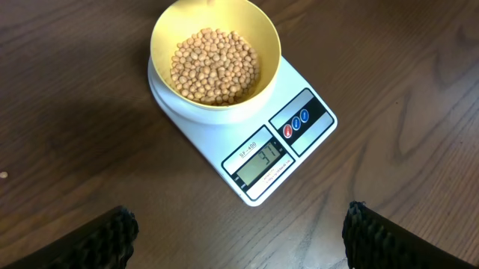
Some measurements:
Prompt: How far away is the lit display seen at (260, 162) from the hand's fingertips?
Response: 17.3 cm.

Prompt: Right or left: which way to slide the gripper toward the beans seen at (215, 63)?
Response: Left.

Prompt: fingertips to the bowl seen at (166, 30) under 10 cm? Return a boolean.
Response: False

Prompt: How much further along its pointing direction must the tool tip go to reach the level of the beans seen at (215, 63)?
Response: 19.0 cm.

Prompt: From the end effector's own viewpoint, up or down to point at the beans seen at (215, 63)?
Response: Up.

